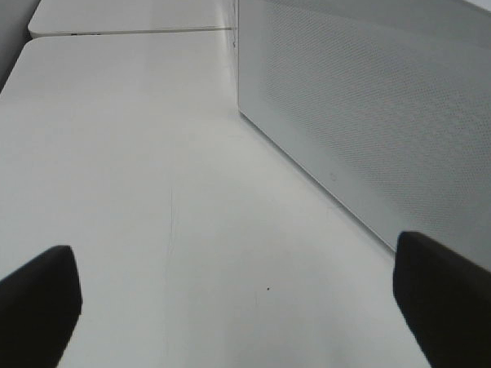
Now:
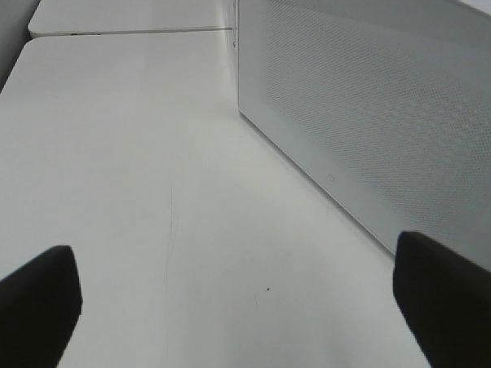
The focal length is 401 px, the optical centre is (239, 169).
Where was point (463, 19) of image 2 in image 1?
[467, 18]
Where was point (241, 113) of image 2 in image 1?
[241, 113]
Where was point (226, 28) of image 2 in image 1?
[226, 29]
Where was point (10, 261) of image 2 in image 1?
[10, 261]
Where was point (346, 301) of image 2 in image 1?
[348, 301]
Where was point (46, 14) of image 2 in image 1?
[46, 14]
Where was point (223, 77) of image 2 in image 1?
[223, 77]
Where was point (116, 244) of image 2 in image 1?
[117, 244]
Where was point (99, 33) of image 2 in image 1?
[98, 33]
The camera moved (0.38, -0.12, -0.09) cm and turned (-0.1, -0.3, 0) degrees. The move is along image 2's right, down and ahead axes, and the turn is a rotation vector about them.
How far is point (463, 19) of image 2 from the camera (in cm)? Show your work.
Same point in image 1: (467, 18)
Lens distortion: small
Without the rotation = (467, 18) rotated by (0.1, 0.3, 0) degrees = (470, 17)
Parallax in x = 470 - 463 = 7 px, too small to triangulate
Depth by eye ≈ 24.1 cm
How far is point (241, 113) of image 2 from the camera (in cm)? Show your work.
Same point in image 1: (241, 113)
Lens distortion: small
Without the rotation = (241, 113) rotated by (0.1, 0.3, 0) degrees = (243, 112)
Parallax in x = 243 - 241 = 2 px, too small to triangulate
Depth by eye ≈ 55.6 cm
